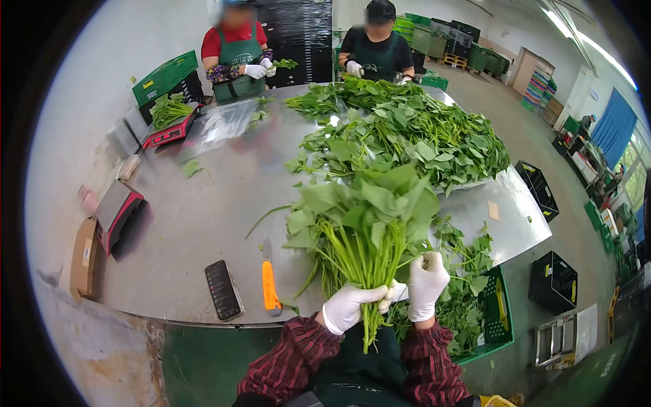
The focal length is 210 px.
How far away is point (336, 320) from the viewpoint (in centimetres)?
30.0

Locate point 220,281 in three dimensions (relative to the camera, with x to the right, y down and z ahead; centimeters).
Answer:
(-33.1, 18.0, 46.7)

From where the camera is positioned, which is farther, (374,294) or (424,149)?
(424,149)

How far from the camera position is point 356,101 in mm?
886

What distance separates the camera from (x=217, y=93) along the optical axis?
40.06 inches

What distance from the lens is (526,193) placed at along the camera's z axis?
0.735m

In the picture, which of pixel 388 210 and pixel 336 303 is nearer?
pixel 388 210

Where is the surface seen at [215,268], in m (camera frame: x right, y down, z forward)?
(-0.356, 0.149, 0.484)

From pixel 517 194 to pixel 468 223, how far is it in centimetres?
41.6

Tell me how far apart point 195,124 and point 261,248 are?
1013mm

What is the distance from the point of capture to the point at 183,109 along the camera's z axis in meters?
0.803

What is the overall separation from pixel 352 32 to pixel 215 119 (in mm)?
1004

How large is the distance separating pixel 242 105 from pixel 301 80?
168.3 centimetres

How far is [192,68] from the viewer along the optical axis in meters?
1.213

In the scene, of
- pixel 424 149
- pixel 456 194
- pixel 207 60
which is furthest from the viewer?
pixel 207 60

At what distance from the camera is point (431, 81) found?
8.781ft

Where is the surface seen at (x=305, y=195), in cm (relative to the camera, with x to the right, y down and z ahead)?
(-6.7, -3.2, 35.3)

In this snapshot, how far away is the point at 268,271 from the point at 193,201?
1.438 ft

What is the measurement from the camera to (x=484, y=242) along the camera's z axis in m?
0.564

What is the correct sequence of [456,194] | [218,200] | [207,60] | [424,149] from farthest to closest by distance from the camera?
[207,60] > [456,194] > [218,200] > [424,149]

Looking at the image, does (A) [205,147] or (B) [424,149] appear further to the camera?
(A) [205,147]

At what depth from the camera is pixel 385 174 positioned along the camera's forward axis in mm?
248

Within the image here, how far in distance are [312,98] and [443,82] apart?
280.7 centimetres
